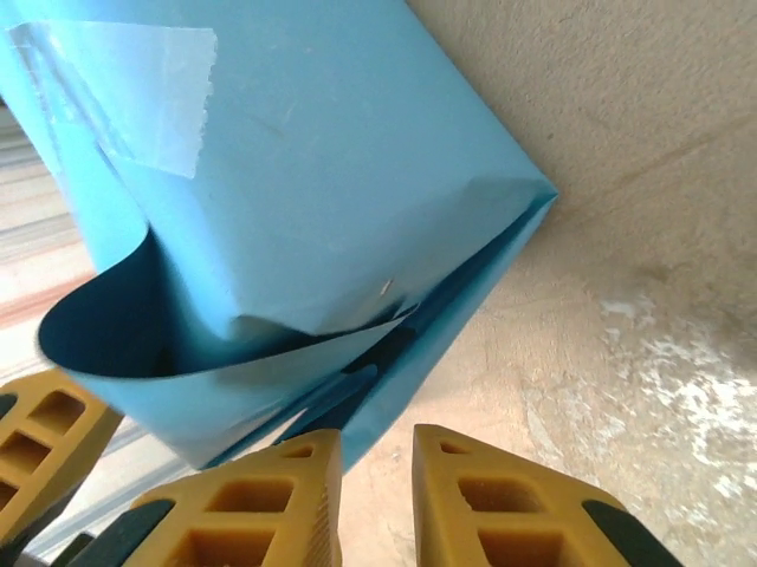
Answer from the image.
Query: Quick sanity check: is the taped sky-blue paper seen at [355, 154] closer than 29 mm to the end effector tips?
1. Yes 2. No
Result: 2.
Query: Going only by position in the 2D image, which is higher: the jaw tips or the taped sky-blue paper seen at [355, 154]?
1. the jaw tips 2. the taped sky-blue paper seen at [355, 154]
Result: 2.
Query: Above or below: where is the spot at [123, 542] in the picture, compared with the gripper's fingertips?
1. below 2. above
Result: 1.
